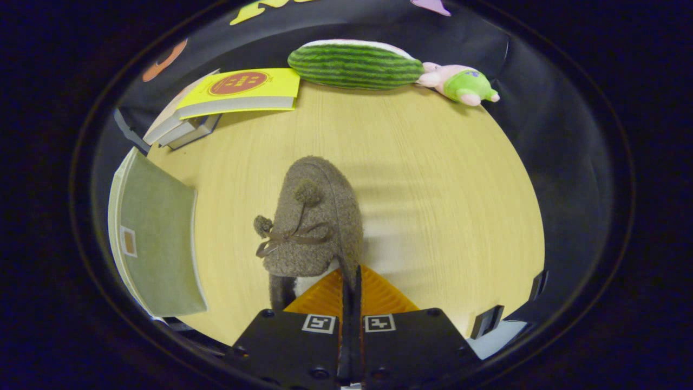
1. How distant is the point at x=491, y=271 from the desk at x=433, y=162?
0.226 metres
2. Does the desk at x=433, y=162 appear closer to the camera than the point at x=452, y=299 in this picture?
nope
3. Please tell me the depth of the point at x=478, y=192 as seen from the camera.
0.239 metres
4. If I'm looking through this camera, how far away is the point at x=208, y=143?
0.278 metres
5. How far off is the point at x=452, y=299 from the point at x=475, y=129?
0.374 metres
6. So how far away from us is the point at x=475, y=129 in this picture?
0.286 metres
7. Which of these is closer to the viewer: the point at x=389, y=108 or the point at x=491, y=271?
the point at x=491, y=271
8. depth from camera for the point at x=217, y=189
0.242 metres
